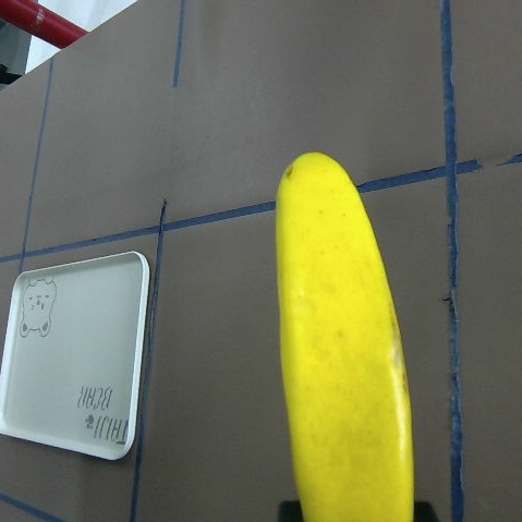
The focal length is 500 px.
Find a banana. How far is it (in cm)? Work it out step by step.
Pixel: (343, 364)
Endpoints: (281, 347), (399, 333)
Size in pixels = √((399 − 281)² + (347 − 333)²) = 119 px
Real size ≈ 3.3 cm
Distance = focal length × real size / size in pixels = 500 × 3.3 / 119 = 13.9 cm
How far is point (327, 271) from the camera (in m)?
0.145
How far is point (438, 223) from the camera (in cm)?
43.5
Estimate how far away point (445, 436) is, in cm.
39.8
